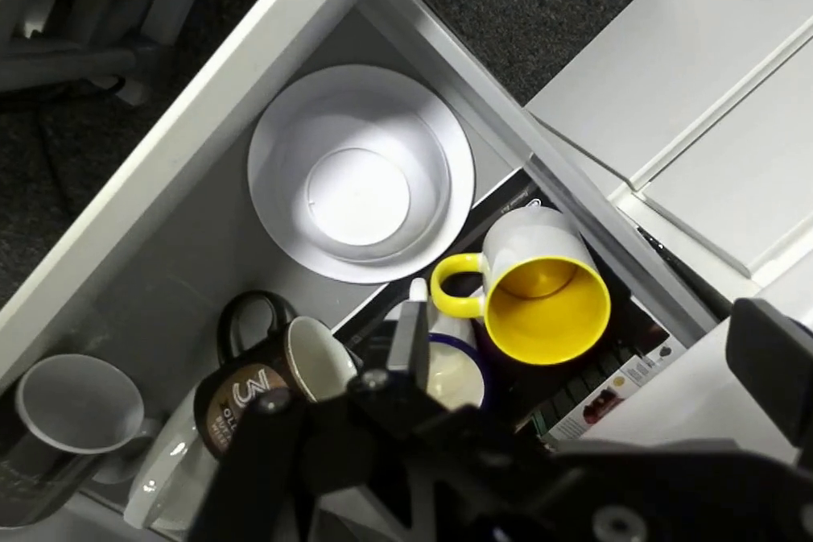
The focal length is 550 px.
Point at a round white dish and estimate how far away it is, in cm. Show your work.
Location: (360, 176)
Edges: (253, 134), (467, 214)
Size in the image = √((467 − 253)² + (214 − 134)²) = 228 px
Real size ≈ 16.6 cm
Distance from the camera = focal length × real size ÷ size in the image = 550 × 16.6 ÷ 228 = 40.0 cm
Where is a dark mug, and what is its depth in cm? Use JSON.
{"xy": [40, 457], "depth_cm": 38.1}
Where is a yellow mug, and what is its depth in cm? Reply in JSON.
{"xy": [533, 279], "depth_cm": 44.0}
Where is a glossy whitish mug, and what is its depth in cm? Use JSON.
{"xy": [166, 469], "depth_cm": 40.2}
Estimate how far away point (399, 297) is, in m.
0.45
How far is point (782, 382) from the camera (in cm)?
13.0
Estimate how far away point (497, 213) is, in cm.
43.2
